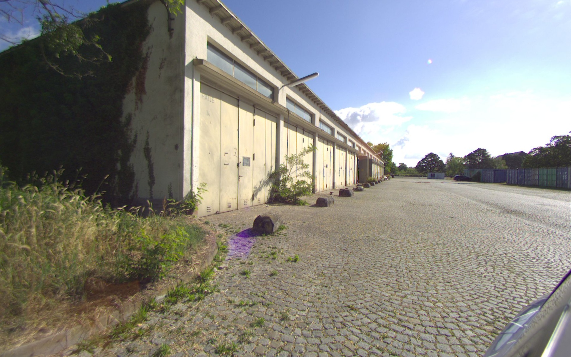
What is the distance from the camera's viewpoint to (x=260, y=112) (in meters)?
11.4

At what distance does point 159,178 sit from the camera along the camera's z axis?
743cm

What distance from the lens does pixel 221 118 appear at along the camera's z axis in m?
8.84

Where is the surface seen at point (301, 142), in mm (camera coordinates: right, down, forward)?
(1080, -1738, 16141)

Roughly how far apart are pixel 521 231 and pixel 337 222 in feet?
15.5

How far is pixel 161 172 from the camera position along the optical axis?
7408mm

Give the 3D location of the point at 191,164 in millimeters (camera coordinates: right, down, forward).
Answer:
(-2272, -250, 7433)

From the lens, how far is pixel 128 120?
25.5ft

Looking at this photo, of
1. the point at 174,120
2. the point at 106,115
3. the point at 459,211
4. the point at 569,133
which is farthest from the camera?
the point at 569,133

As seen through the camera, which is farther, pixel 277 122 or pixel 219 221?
pixel 277 122

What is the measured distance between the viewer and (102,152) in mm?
8091

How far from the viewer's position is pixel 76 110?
7.91 metres

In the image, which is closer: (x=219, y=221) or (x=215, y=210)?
(x=219, y=221)

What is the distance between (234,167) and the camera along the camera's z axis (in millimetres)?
9610

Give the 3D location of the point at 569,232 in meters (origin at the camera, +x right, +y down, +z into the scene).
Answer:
(8.03, 1.53, 8.23)

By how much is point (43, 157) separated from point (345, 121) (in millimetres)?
21551

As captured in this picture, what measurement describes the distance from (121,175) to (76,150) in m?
1.66

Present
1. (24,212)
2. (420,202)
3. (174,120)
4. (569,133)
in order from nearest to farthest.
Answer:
(24,212)
(174,120)
(420,202)
(569,133)

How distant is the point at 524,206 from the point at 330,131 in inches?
516

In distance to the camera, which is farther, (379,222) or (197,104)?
(379,222)

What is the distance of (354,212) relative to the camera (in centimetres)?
1007

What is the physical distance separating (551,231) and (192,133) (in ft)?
32.7

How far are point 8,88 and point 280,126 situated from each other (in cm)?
917
